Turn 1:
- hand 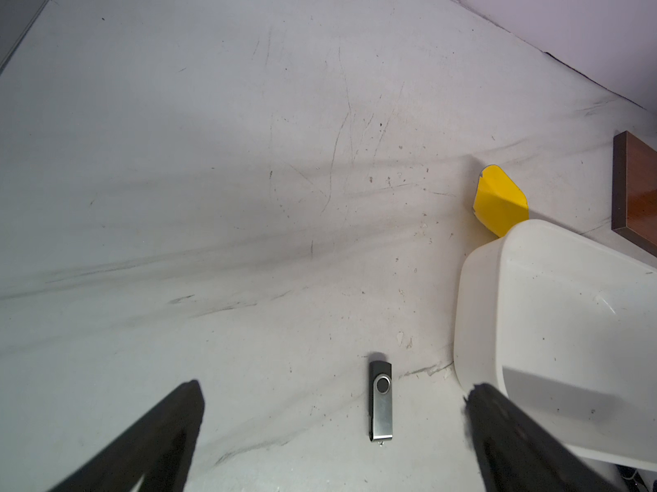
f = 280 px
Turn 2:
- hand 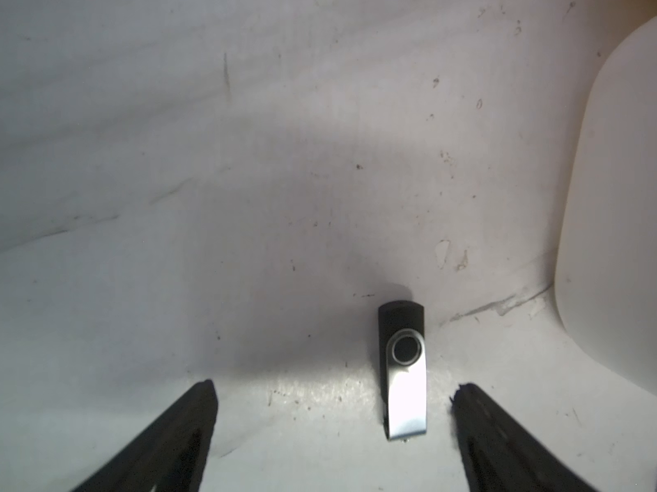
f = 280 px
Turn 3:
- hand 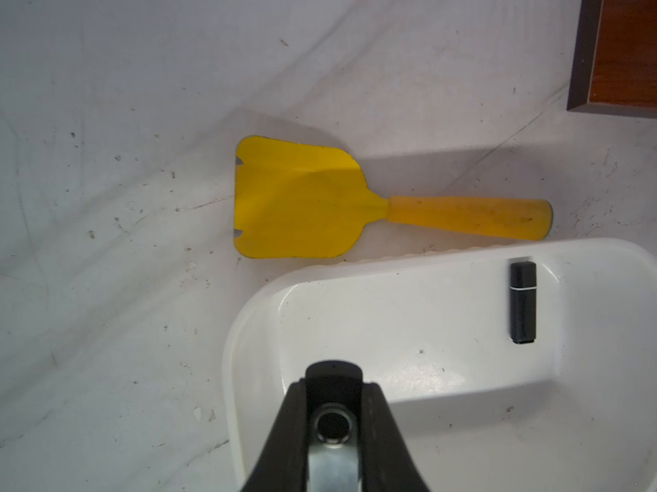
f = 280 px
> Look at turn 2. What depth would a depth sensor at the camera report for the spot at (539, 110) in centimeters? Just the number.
11.8
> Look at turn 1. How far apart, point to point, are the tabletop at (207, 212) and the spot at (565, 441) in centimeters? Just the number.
38.6
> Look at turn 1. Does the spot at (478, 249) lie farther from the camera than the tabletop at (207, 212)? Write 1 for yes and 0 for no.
1
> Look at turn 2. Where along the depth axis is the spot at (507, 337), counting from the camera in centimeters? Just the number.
12.7
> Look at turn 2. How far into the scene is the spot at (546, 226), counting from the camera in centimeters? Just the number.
12.4
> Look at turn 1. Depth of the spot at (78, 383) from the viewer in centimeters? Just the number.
18.7
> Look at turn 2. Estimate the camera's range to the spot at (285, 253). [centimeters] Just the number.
11.2
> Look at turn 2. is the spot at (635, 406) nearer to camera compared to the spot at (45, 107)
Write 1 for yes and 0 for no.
0
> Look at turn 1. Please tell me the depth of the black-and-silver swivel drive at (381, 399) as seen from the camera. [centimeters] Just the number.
22.4
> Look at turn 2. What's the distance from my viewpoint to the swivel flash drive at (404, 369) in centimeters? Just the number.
11.2
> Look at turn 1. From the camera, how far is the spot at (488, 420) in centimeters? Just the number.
8.5
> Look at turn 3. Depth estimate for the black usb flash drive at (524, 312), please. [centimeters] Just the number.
19.7
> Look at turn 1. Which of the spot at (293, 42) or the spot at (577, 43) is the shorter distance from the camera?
spot at (293, 42)
